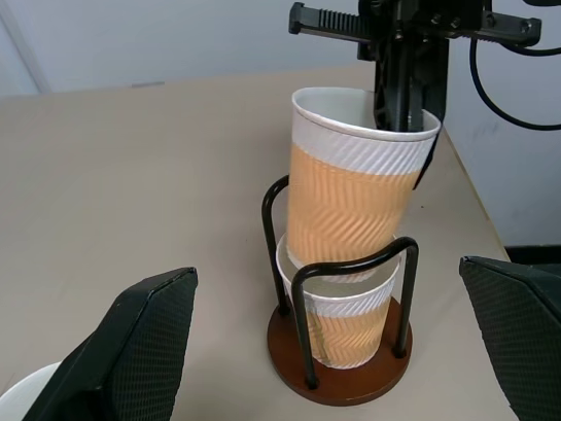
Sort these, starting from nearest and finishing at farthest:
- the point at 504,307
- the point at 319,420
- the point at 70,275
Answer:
1. the point at 504,307
2. the point at 319,420
3. the point at 70,275

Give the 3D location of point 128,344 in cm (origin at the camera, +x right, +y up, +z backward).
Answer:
(-2.5, -2.2, -6.5)

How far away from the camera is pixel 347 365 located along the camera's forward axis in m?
0.261

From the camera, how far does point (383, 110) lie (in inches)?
7.89

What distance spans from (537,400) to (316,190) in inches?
5.24

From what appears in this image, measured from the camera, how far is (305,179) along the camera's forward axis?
19.6 cm

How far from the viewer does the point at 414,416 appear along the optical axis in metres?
0.244

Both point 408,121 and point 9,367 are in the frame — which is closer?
point 408,121

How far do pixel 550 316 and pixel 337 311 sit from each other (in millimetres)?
161

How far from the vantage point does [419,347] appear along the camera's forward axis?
0.276 meters

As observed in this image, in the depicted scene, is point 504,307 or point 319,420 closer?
point 504,307

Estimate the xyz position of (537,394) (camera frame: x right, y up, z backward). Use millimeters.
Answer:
(47, -34, -72)

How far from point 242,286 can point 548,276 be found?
26.1 cm

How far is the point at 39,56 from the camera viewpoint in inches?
32.50

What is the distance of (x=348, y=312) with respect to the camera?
0.224 m

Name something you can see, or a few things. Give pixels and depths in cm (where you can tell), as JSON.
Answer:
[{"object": "paper cup", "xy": [362, 183], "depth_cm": 18.1}, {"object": "wire cup holder", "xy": [347, 373]}]

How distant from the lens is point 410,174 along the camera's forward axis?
7.21 inches

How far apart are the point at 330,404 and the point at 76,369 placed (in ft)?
0.728
